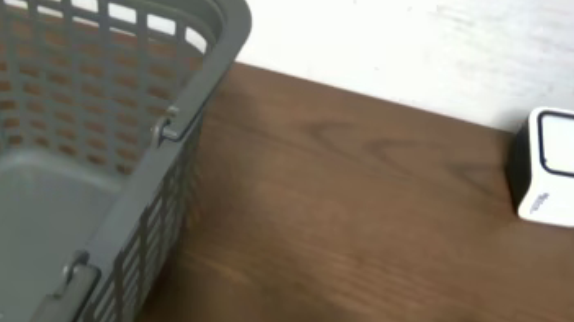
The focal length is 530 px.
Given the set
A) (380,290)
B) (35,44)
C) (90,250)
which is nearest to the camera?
(90,250)

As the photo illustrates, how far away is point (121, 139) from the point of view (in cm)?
51.4

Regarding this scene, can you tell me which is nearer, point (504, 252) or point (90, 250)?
point (90, 250)

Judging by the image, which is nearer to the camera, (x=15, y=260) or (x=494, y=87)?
(x=15, y=260)

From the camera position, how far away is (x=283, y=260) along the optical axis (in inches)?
22.33

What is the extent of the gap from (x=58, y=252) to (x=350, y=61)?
1.486 feet

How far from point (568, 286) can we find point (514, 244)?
2.71 inches

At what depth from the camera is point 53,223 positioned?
51.9 cm

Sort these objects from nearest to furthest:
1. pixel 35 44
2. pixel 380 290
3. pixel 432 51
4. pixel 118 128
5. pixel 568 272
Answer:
pixel 35 44 < pixel 118 128 < pixel 380 290 < pixel 568 272 < pixel 432 51

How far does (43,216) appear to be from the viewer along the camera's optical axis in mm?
521

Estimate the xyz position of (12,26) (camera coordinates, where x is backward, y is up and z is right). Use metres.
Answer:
(-0.456, 0.120, -0.246)

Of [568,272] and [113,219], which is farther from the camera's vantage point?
[568,272]

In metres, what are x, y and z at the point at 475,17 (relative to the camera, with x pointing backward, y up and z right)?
(-0.667, 0.171, 0.222)

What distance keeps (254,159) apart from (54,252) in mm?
260

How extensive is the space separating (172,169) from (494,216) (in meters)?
0.48

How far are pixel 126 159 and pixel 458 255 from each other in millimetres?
379

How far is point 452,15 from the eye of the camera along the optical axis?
0.67 meters

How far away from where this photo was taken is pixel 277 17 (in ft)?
2.35

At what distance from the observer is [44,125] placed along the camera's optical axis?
53.0 centimetres

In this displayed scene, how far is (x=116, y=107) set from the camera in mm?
485

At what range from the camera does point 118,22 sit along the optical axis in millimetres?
426

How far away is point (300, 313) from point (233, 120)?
0.28 metres

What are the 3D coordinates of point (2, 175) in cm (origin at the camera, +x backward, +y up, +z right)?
(-54.3, -1.6, -30.7)
